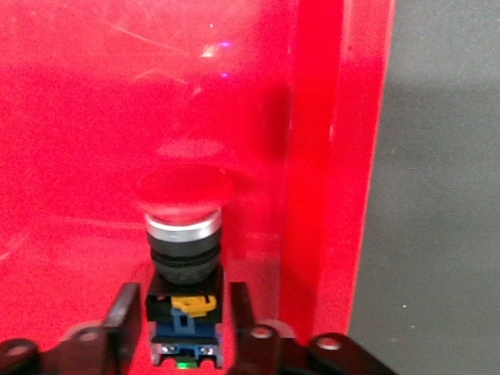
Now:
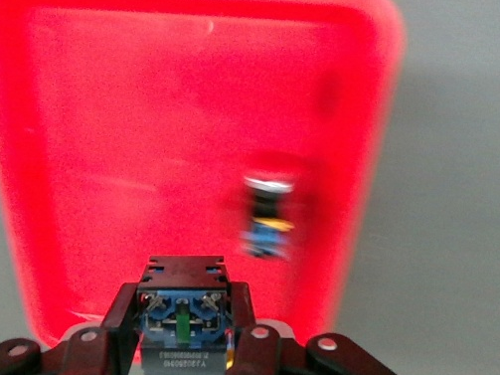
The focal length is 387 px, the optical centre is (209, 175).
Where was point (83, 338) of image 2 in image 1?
on the gripper
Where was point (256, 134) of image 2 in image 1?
[155, 132]
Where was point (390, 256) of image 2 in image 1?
[420, 335]
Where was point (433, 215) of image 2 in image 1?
[494, 262]
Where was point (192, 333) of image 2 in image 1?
moved
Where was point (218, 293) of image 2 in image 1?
moved
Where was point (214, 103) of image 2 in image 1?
[69, 80]
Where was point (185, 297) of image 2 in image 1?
moved
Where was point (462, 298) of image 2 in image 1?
out of view
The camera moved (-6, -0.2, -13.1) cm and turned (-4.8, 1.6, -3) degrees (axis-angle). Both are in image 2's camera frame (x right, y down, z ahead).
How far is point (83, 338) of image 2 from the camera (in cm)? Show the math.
In image 1: it moves with the camera, so can't triangulate
Depth by eye ≈ 11.6 cm
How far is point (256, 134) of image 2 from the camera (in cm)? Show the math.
In image 1: (155, 132)
Lens distortion: small
Without the rotation = (155, 132) rotated by (4.8, -1.6, 3) degrees = (146, 95)
Shift in x = 146 − 256 = -110 px
Pixels from centre = 146 − 209 = -63 px
Depth = (focal length × move right − pixels from centre × move ahead) ÷ shift = (387 × (-6) − (-63) × (-13.1)) ÷ (-110) = (-2322 − 825.3) ÷ (-110) = -3147.3 ÷ (-110) = 28.6 cm
